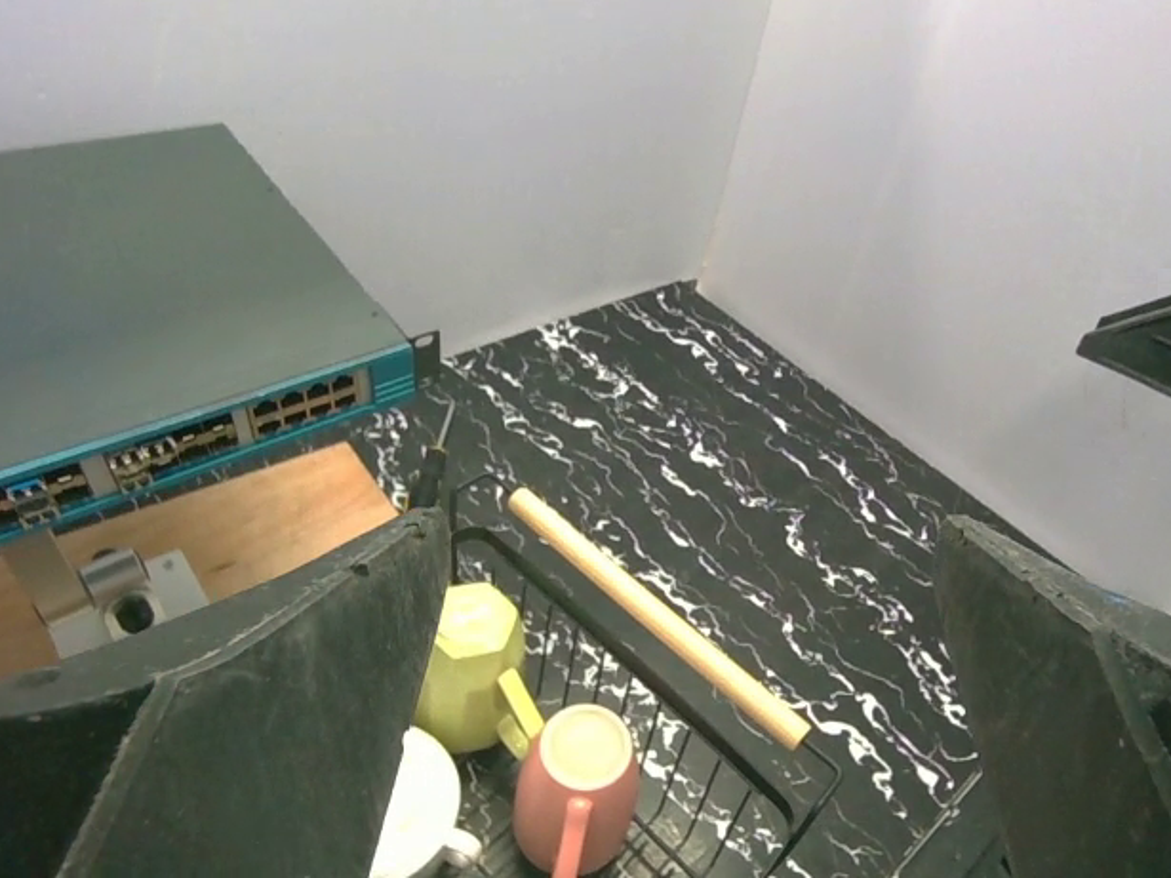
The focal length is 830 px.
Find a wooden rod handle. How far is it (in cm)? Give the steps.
Position in the image: (701, 654)
Edge pixels: (511, 493), (802, 739)
Size in the image = √((802 − 511)² + (739 − 493)²) = 381 px
Real size ≈ 24.8 cm
Depth = focal length × real size ÷ size in the image = 830 × 24.8 ÷ 381 = 54.0 cm
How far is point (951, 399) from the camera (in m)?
0.981
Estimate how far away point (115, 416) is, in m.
0.393
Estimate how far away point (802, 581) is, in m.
0.823
